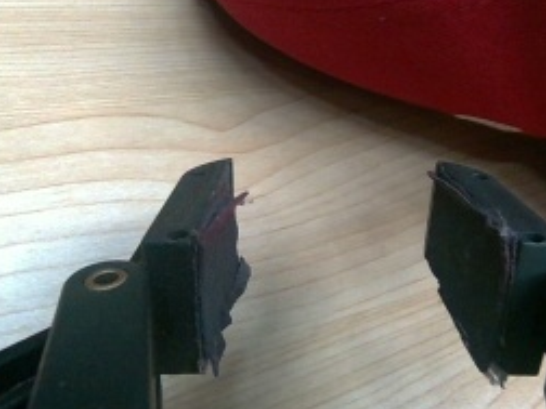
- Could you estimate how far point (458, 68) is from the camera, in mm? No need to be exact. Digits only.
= 128
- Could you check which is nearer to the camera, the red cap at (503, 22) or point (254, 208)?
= red cap at (503, 22)
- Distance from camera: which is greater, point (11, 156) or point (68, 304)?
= point (11, 156)
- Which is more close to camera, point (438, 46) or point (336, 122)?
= point (438, 46)
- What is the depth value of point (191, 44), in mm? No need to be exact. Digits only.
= 179
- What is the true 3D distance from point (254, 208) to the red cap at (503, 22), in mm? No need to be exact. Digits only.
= 85
